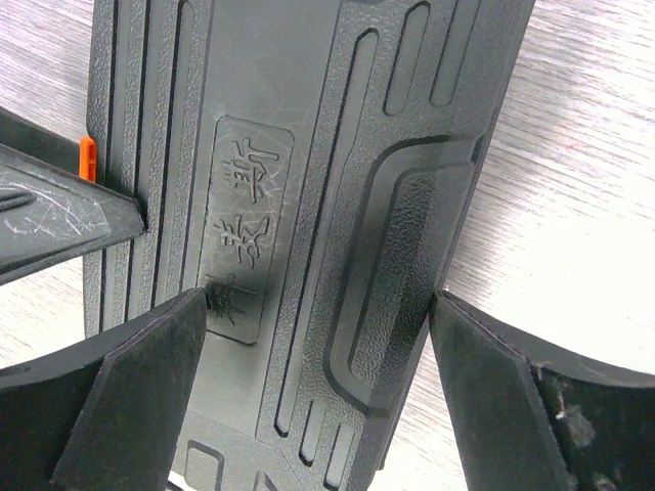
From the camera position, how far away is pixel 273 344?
14.3cm

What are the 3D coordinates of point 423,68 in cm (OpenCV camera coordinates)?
(2.8, -5.0, 10.9)

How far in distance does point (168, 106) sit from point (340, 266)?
0.259 feet

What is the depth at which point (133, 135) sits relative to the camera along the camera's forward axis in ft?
0.464

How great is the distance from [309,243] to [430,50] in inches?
2.58

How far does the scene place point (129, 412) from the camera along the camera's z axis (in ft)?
0.296

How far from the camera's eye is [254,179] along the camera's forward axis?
0.429 feet

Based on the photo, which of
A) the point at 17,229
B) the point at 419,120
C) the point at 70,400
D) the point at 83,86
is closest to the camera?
the point at 70,400

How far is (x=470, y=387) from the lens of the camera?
107 mm

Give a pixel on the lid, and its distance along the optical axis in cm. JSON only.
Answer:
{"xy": [307, 174], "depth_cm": 12.5}

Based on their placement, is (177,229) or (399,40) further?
(177,229)

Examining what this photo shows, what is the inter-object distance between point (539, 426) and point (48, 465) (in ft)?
0.283

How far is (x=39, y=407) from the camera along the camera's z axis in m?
0.062

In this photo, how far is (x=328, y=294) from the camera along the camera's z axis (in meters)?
0.132

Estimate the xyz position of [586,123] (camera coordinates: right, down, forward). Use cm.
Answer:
(10.4, -5.0, 15.7)

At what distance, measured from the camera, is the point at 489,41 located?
10.3cm

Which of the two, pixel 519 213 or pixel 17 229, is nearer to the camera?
pixel 17 229

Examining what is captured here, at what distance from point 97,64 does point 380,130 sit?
0.104 metres
